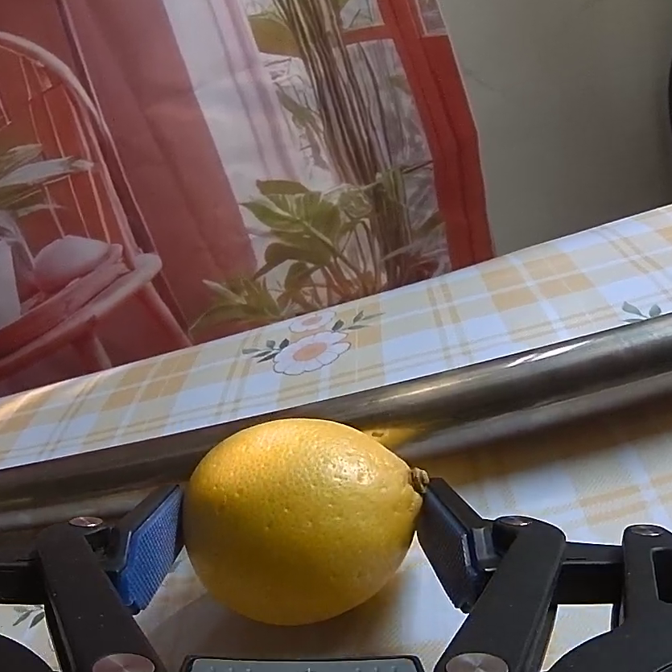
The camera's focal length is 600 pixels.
Edge to edge, the large lemon at (299, 513) spans 2.0 inches.
From the viewpoint of this photo, the long steel pole is 7.2 inches away.
